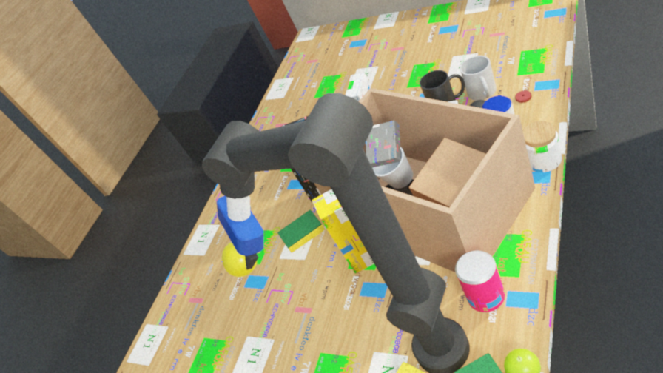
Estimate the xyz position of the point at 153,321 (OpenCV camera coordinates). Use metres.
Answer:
(-0.444, 0.337, 1.446)

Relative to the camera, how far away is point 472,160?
1195 millimetres

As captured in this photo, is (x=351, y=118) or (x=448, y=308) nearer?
(x=351, y=118)

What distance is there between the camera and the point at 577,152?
6.834 feet

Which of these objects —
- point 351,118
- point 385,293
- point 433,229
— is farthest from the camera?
point 385,293

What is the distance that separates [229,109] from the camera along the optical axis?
2.845m

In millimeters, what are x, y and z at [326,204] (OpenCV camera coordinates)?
(-10, 37, 1190)

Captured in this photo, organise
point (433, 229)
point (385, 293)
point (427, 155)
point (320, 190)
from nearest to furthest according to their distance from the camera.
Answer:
1. point (433, 229)
2. point (385, 293)
3. point (320, 190)
4. point (427, 155)

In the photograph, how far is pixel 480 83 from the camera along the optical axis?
1.486 metres

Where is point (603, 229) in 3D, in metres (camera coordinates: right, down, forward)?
(0.864, 0.138, 1.840)

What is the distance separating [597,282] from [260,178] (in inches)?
41.25

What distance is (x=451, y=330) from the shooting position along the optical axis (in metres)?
1.084

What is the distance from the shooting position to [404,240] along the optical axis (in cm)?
85.4

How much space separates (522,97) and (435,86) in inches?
8.81

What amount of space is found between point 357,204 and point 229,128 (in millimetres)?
316

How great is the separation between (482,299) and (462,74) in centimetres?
64.8

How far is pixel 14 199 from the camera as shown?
258.4cm

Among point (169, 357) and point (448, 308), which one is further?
point (169, 357)

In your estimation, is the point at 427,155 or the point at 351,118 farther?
the point at 427,155

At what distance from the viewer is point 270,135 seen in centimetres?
80.8

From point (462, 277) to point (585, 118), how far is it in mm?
1302

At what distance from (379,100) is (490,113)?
0.965ft

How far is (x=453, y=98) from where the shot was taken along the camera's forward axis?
59.21 inches
